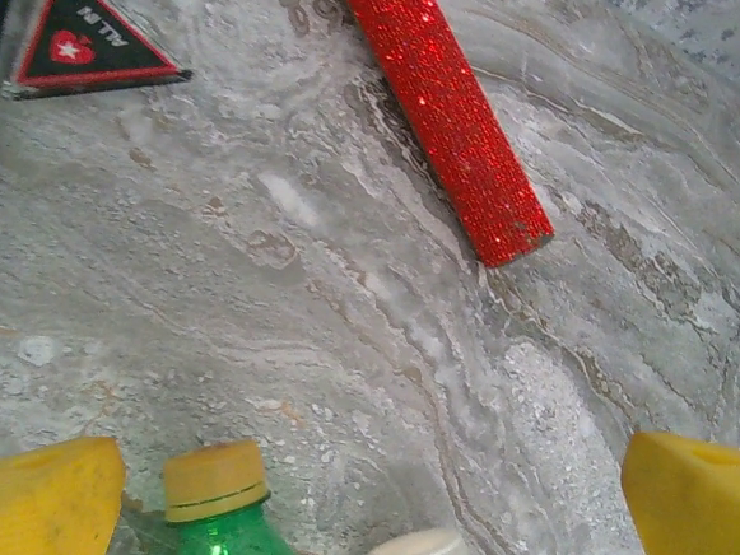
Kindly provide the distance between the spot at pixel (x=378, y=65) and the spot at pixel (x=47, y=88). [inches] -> Roughly 6.3 in in a straight line.
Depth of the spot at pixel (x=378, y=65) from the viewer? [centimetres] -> Roughly 27.1 cm.
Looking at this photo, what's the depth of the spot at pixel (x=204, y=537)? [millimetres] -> Roughly 143 mm from the viewpoint.
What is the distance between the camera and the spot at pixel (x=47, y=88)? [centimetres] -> Depth: 18.5 cm.
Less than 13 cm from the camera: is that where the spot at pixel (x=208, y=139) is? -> no
